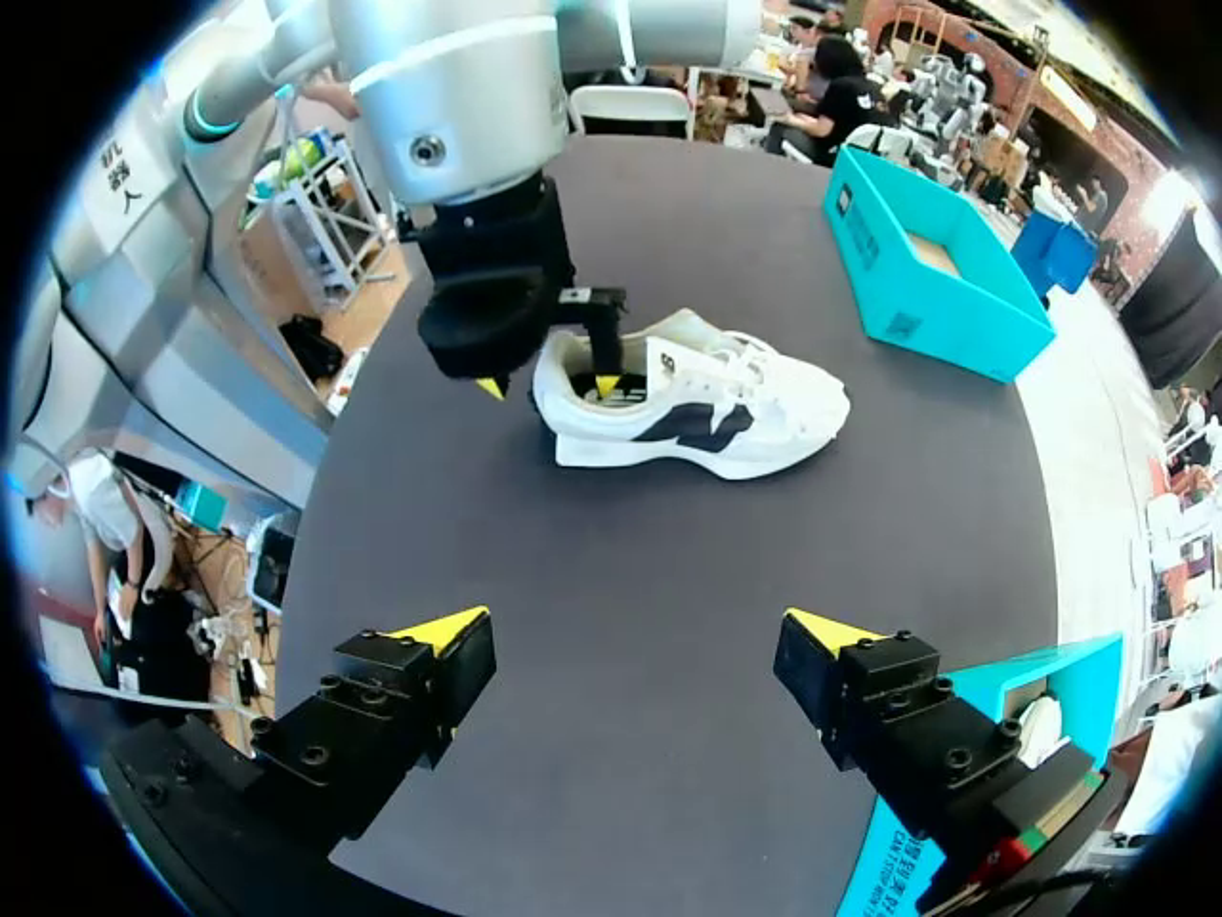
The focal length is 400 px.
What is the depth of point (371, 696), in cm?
5.7
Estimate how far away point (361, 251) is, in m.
1.523
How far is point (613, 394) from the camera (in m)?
0.327
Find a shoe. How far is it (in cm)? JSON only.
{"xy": [707, 396], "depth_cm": 29.8}
